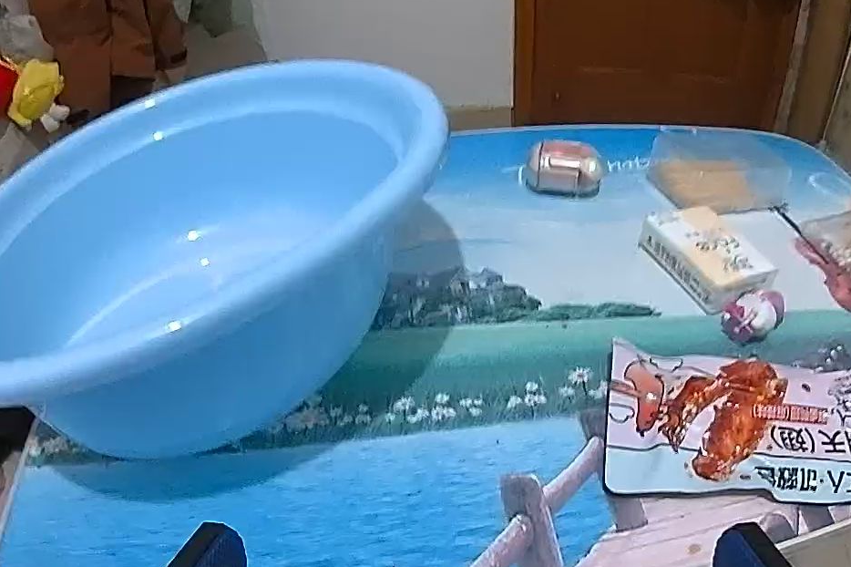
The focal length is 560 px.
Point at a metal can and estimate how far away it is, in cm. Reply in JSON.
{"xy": [561, 167], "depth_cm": 31.3}
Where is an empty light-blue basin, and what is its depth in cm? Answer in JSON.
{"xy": [179, 256], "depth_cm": 28.3}
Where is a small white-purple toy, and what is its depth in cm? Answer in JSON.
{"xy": [751, 313], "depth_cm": 22.8}
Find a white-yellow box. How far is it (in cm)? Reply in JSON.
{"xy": [704, 256], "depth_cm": 25.1}
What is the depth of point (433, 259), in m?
0.283
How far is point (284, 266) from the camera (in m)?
0.129
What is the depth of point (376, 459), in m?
0.200
